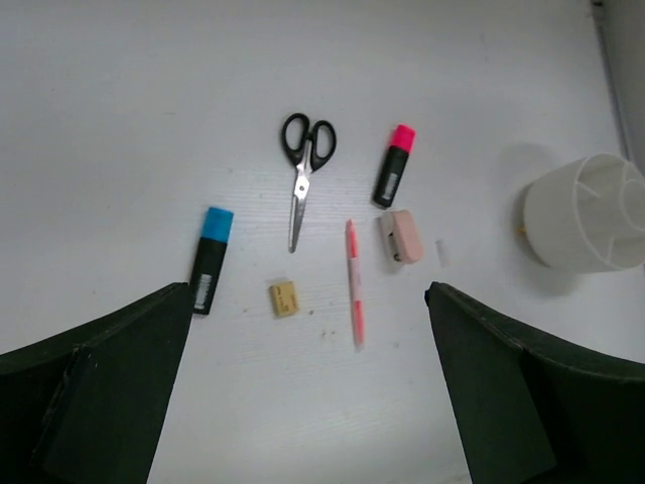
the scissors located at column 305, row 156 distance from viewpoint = 17.4 inches
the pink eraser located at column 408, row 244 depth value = 17.0 inches
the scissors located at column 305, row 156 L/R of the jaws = Left
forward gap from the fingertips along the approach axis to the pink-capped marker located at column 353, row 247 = 7.9 inches
